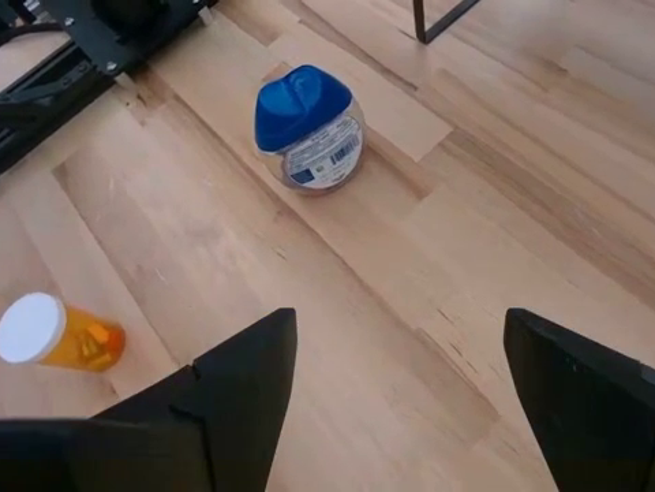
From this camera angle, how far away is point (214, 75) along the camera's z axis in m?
0.438

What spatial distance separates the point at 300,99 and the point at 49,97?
30.7cm

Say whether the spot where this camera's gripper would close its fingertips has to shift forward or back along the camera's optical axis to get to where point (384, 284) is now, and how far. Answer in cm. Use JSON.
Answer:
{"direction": "forward", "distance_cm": 19.9}

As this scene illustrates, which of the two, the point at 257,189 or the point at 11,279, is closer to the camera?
the point at 257,189

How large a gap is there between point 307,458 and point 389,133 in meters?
0.245

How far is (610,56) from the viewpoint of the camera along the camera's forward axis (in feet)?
1.078

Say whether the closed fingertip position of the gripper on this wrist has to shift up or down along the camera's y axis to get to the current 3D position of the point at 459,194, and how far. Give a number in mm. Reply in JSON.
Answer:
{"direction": "up", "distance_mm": 57}

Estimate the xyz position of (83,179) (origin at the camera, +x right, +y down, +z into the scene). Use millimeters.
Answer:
(-224, -61, 429)

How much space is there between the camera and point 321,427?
28.1 centimetres

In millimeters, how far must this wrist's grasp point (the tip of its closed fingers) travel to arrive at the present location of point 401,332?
188

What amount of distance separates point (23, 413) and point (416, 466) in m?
0.291

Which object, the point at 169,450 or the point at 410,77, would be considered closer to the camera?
the point at 169,450

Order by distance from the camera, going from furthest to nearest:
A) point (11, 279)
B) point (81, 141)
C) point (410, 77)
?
1. point (81, 141)
2. point (11, 279)
3. point (410, 77)

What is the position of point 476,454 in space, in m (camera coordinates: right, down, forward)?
(0.087, 0.121, 0.250)

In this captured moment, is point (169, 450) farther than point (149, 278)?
No

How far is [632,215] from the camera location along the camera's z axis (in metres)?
0.278

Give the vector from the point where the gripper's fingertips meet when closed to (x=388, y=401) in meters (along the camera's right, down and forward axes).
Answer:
(0.019, 0.078, 0.168)

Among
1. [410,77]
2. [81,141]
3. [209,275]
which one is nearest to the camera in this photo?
[209,275]

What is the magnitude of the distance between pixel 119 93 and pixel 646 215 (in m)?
0.478

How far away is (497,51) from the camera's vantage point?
36.0 centimetres

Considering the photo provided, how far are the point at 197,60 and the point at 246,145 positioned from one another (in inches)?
5.14

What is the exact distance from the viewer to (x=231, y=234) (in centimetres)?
35.9

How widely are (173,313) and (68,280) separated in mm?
109

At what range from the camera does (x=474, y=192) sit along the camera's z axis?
0.316 m

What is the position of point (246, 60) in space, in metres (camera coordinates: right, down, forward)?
(-0.077, -0.177, 0.435)

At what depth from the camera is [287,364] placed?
0.096 m

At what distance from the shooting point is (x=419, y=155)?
0.341 meters
